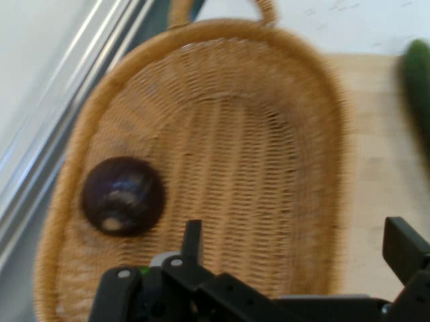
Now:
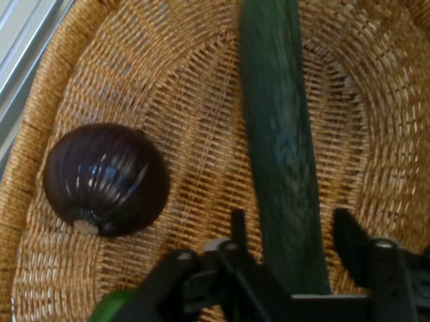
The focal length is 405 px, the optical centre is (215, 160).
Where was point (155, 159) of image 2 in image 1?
[156, 175]
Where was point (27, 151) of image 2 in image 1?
[68, 181]
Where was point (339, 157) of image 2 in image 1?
[281, 164]
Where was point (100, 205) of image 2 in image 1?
[121, 206]
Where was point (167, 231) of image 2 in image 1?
[168, 232]
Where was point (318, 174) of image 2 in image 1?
[269, 177]
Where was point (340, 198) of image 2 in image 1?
[285, 190]
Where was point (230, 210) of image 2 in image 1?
[212, 211]
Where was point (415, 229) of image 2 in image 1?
[330, 194]
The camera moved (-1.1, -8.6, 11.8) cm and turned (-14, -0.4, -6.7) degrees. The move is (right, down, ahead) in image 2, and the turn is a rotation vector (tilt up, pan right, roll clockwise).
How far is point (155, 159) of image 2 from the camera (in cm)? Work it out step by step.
Same point in image 1: (156, 175)
Lens distortion: small
Without the rotation = (156, 175) rotated by (14, 0.4, 6.7) degrees = (162, 68)
Shift in y = 68 - 159 = -91 px
Pixels from centre = 68 - 160 = -92 px
Depth = (focal length * move down - pixels from centre * move ahead) / shift = (405 * (-8.6) - (-92) * 11.8) / (-91) = (-3483 - (-1085.6)) / (-91) = -2397.4 / (-91) = 26.3 cm
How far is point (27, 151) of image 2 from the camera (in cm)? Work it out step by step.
Same point in image 1: (68, 181)
Lens distortion: small
Without the rotation = (68, 181) rotated by (14, 0.4, 6.7) degrees = (72, 64)
Shift in y = 64 - 151 = -87 px
Pixels from centre = 64 - 160 = -96 px
Depth = (focal length * move down - pixels from centre * move ahead) / shift = (405 * (-8.6) - (-96) * 11.8) / (-87) = (-3483 - (-1132.8)) / (-87) = -2350.2 / (-87) = 27.0 cm
